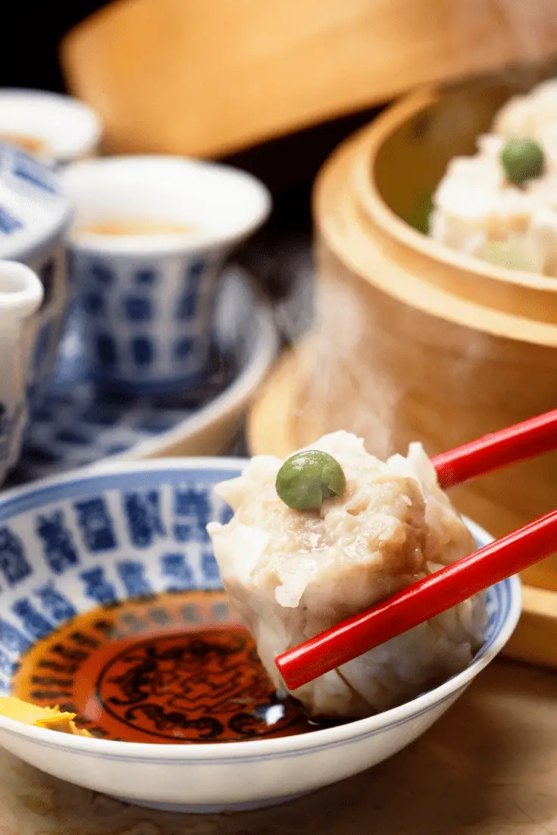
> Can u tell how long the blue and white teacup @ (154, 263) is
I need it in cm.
5.3cm
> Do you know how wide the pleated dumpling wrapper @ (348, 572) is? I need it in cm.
4.3cm
